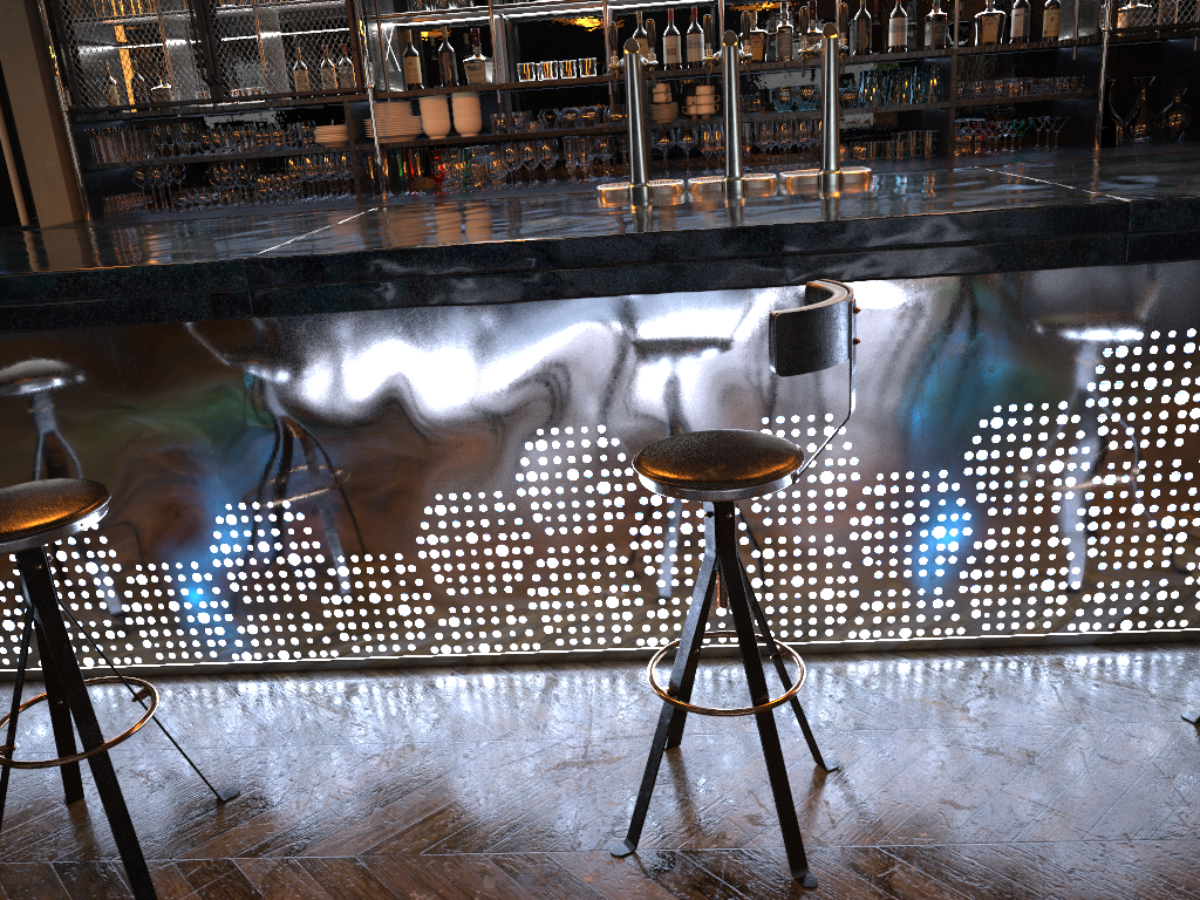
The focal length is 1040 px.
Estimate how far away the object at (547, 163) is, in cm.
528.7
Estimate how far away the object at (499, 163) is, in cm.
548.2
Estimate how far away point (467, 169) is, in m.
5.538
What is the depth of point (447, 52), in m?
5.285
